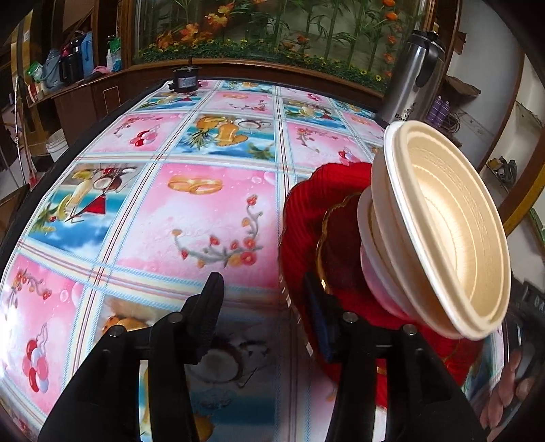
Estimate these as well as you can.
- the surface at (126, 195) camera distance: 7 in.
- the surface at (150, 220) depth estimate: 6 in.
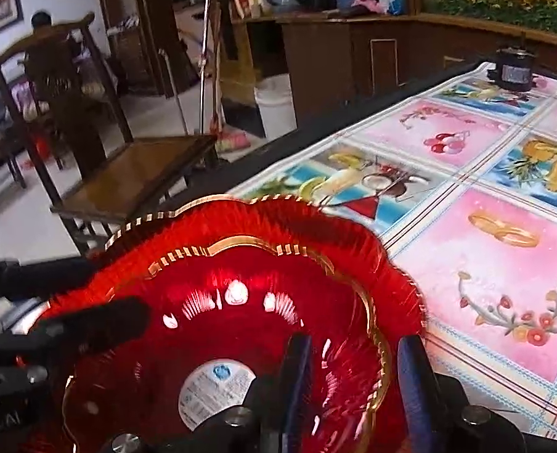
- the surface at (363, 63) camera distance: 56 in.
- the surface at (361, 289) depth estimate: 7 in.
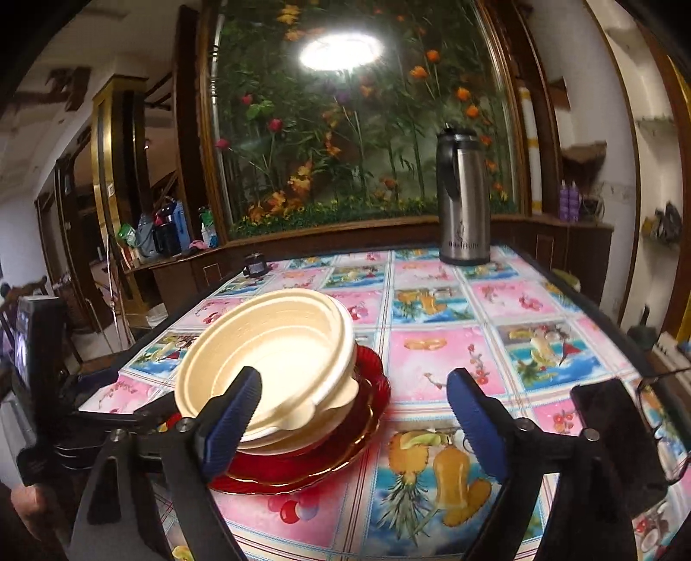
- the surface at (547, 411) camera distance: 7 in.
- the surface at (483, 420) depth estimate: 3 in.
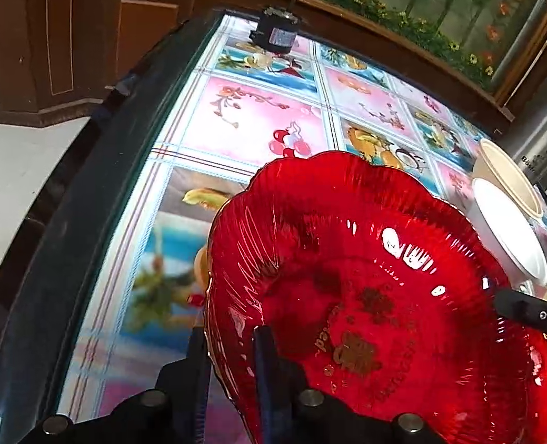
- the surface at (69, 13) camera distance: 34 in.
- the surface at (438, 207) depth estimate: 8 in.
